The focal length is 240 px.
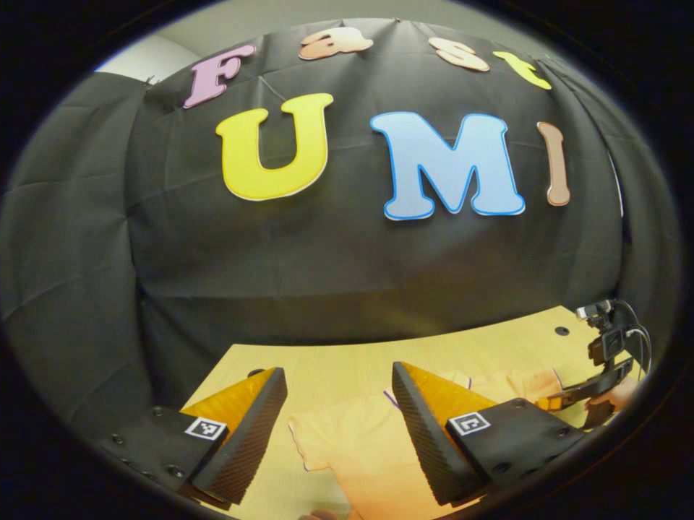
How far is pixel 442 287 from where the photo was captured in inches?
23.73

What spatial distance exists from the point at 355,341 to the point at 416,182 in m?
0.54

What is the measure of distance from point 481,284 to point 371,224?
1.245 ft

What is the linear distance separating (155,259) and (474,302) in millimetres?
1065

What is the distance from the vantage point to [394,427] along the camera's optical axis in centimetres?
30.8

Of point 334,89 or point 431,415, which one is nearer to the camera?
point 431,415

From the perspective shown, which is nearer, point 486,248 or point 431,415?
point 431,415

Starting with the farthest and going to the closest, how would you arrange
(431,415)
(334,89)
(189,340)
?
(189,340)
(334,89)
(431,415)

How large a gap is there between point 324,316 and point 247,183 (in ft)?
1.58

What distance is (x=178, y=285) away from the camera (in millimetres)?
616

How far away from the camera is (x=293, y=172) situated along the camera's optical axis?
56.8 centimetres

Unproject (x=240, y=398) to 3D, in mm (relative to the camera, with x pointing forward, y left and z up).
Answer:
(91, 55, -83)

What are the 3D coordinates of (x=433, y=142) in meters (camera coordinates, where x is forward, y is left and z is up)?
(0.526, -0.239, 0.364)

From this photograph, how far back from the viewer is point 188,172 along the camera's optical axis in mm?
584

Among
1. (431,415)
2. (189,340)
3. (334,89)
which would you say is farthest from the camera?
(189,340)

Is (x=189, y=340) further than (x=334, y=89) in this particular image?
Yes

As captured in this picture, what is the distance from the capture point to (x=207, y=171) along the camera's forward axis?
0.58 metres

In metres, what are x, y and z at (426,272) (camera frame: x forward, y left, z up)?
(0.593, -0.212, -0.037)

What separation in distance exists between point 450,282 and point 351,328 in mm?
317

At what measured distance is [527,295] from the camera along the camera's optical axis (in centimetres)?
59.2

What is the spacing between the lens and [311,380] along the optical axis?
477 millimetres

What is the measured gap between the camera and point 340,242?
590 millimetres

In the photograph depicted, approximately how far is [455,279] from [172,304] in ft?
3.03
